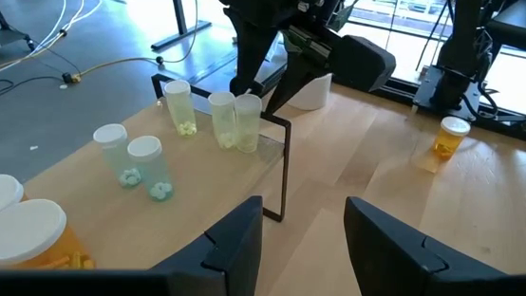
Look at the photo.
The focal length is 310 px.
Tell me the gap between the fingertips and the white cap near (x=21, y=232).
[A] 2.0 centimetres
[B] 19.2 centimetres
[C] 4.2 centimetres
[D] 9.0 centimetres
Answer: B
